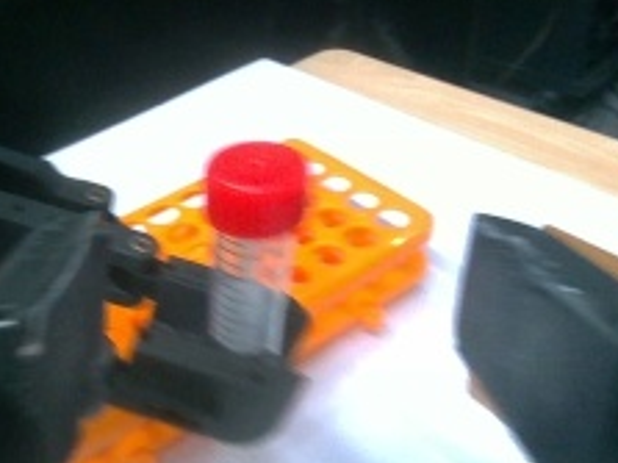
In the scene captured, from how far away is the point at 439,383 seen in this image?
0.303 m

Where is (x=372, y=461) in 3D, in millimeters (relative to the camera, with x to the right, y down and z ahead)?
(27, 101, 272)

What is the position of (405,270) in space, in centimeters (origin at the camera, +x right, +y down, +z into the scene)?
(5.1, 2.1, 33.5)

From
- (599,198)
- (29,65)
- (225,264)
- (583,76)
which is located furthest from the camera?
(583,76)

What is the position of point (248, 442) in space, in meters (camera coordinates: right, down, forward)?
(-0.014, 0.049, 0.139)

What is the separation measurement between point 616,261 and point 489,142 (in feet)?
0.915

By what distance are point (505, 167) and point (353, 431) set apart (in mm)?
238

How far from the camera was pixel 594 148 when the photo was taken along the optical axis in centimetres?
48.9

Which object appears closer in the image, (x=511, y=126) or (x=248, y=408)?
(x=248, y=408)

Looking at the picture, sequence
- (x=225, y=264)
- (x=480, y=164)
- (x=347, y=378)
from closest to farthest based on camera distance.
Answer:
(x=225, y=264)
(x=347, y=378)
(x=480, y=164)

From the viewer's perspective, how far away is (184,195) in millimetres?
354

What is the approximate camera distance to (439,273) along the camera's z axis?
363 mm

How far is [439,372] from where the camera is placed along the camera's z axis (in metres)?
0.308

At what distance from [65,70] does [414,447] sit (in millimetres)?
971

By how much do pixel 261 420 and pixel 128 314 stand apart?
6.35 inches

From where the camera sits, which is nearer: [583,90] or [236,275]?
[236,275]

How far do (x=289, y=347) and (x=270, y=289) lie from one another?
0.026m

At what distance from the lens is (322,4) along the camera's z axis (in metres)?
1.605

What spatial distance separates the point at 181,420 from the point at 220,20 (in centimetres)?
136.9

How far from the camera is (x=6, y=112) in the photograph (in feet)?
3.108

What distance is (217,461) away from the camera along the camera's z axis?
0.272 m

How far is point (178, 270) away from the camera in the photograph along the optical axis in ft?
0.497

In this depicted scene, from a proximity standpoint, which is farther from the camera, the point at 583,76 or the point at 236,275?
the point at 583,76
